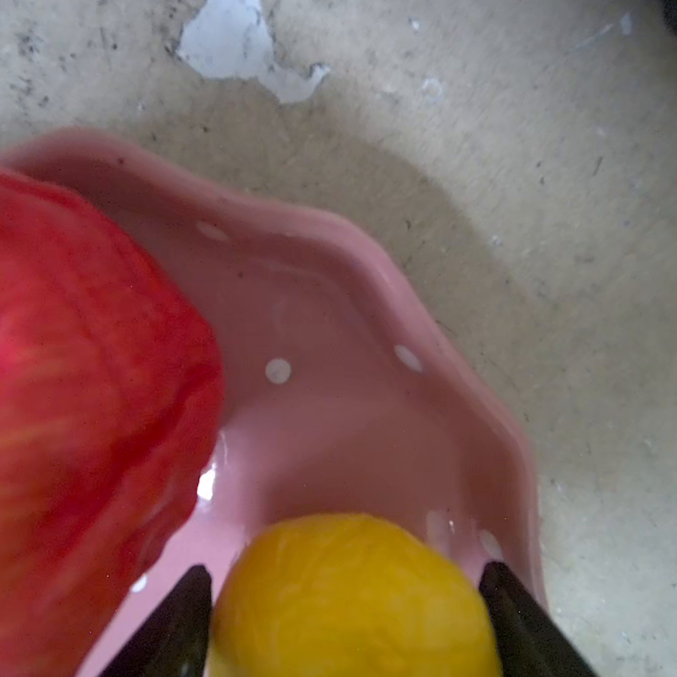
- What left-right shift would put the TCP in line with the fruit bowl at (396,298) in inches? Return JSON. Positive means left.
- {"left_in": -0.4}
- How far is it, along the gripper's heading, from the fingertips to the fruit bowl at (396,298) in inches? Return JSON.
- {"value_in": 0.7}
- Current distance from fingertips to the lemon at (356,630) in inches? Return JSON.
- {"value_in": 1.1}
